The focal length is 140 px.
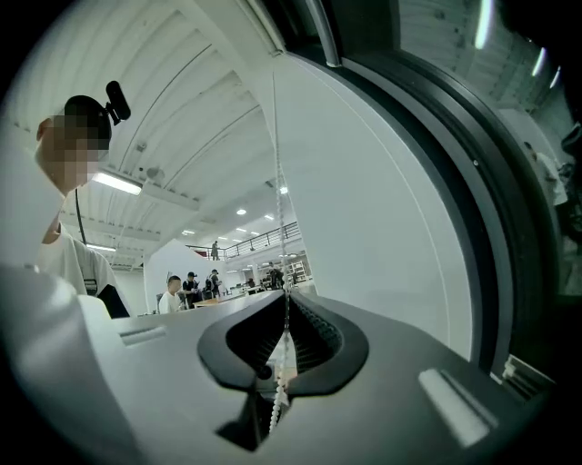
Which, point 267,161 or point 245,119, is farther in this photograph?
point 267,161

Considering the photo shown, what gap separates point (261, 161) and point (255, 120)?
569mm

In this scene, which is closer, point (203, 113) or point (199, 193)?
point (203, 113)

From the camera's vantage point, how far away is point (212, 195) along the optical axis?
6.282ft

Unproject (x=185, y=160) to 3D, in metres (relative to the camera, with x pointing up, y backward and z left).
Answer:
(0.787, -1.283, 1.227)

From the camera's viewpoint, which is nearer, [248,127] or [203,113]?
[203,113]

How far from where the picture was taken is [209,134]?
112.8cm

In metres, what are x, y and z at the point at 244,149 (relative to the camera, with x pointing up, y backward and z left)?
(0.918, -1.444, 0.547)

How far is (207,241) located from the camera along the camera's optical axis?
4109 mm

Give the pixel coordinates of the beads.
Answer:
[279,203]

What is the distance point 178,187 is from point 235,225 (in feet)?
7.641

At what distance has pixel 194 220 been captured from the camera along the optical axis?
215.1 cm

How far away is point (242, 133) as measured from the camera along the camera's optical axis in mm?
1251

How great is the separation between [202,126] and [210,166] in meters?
0.562

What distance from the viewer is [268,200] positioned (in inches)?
144.05

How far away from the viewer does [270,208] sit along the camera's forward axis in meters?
3.692

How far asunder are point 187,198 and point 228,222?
2056 mm

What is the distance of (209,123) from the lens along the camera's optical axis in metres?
1.021
